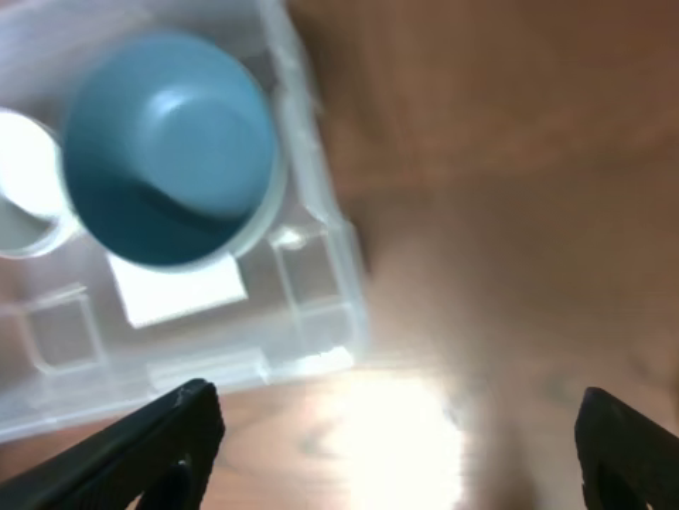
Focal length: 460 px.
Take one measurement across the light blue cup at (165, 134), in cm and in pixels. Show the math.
Real span ≈ 16.6 cm
Edge pixels: (144, 37), (193, 263)
Span in the image = √((193 − 144)² + (263 − 37)²) = 231 px
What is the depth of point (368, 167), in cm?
40.7
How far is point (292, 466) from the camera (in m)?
0.447
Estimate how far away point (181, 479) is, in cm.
8.4
